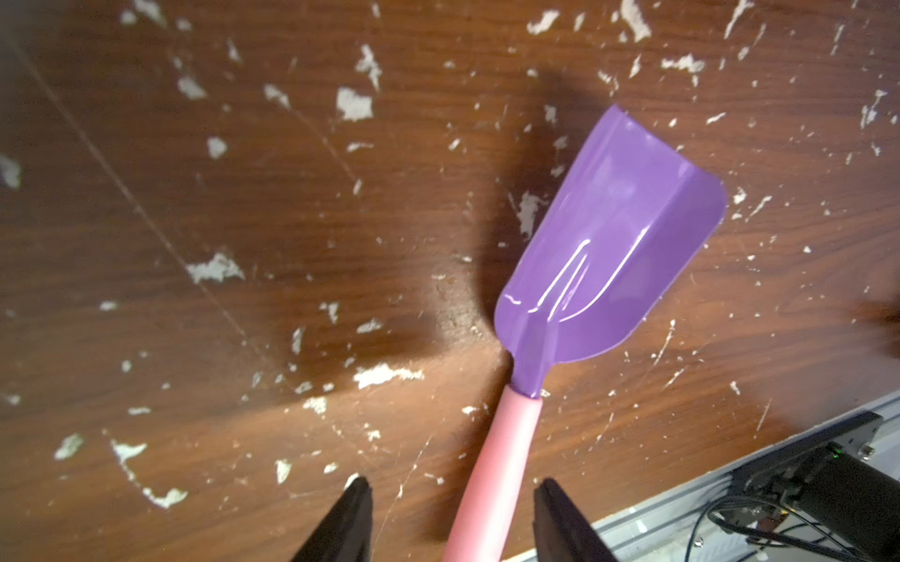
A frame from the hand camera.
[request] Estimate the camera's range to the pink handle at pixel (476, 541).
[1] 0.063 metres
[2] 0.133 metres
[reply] 2
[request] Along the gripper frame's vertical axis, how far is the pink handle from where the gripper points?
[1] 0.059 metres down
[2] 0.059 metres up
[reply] 1
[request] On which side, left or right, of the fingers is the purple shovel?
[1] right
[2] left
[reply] 1
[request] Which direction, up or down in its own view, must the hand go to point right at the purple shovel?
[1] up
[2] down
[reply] 1
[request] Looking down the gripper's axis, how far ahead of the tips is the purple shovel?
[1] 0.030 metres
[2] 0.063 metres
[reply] 2
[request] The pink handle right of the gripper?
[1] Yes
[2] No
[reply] 1
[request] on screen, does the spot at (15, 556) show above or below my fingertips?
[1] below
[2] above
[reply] 1
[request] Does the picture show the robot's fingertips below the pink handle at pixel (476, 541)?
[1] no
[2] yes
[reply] 1
